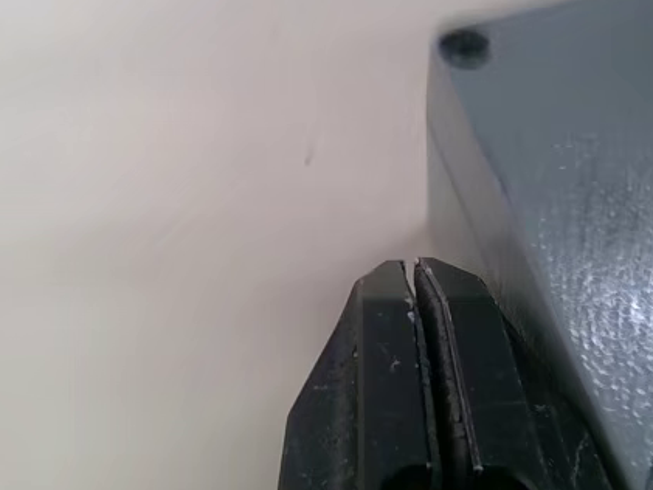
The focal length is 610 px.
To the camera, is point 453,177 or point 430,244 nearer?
point 453,177

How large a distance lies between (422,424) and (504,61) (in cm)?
4.8

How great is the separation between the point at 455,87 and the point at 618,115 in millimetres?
21

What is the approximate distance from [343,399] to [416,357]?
0.01 m

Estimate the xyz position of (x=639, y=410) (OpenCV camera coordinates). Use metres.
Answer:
(0.033, 0.018, 0.064)

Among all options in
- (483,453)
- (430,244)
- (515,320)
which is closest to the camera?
(483,453)

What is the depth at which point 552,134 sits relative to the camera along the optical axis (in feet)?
0.24

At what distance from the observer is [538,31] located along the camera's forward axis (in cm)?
8.2

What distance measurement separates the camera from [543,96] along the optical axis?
77 millimetres

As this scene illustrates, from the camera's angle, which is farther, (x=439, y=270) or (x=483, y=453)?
(x=439, y=270)

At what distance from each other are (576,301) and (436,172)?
3.8 centimetres

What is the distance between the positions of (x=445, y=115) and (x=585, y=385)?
1.62 inches

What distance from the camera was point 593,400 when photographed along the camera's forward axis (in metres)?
0.07

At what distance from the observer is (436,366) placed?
7.2 cm

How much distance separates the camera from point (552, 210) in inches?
2.81

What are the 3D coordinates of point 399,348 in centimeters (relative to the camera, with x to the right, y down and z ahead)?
(0.9, 1.2, 7.2)

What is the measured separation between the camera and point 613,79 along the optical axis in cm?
7.7

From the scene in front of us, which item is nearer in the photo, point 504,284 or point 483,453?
point 483,453

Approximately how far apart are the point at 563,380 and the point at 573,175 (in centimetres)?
2.4

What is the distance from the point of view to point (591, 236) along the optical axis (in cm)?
7.0

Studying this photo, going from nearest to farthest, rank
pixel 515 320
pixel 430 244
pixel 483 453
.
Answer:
pixel 483 453, pixel 515 320, pixel 430 244

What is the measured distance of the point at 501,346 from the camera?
2.83 inches

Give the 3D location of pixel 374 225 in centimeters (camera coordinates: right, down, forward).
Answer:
(1.1, -0.4, 13.3)
